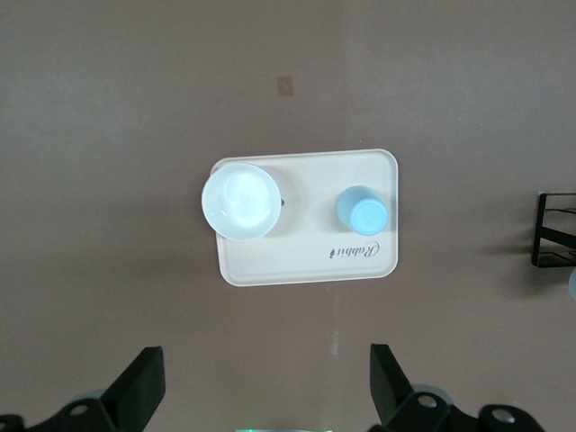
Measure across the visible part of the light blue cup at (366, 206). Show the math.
True size ≈ 6.3 cm
Edges: (347, 226), (377, 195)
Size in pixels = √((377 − 347)² + (226 − 195)²) = 43 px
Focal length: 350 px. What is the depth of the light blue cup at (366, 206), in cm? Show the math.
Depth = focal length × true size ÷ size in pixels = 350 × 6.3 ÷ 43 = 51.3 cm
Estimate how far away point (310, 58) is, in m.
0.54
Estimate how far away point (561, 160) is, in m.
0.58
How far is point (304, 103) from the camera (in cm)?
55.0
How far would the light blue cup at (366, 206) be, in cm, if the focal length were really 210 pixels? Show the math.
Depth = focal length × true size ÷ size in pixels = 210 × 6.3 ÷ 43 = 30.8 cm
